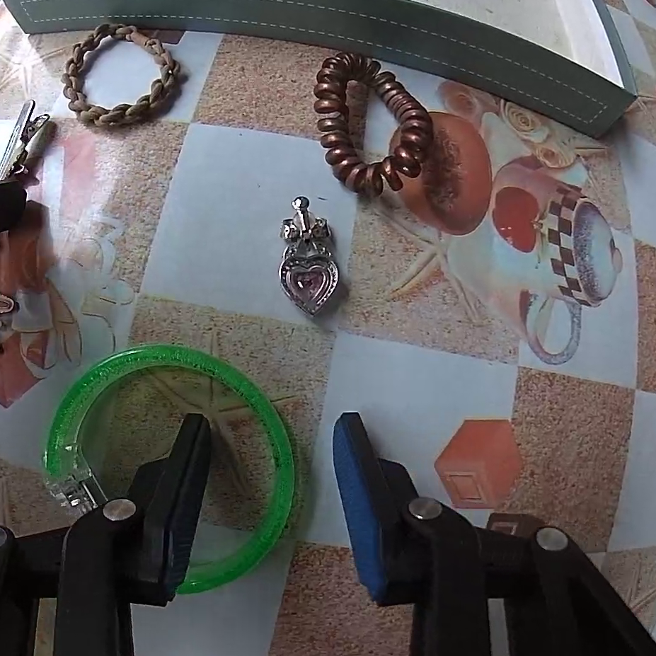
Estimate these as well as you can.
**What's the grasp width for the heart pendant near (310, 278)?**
about 1.8cm

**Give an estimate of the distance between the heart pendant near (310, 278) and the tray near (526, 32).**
about 18.1cm

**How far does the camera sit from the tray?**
about 15.7cm

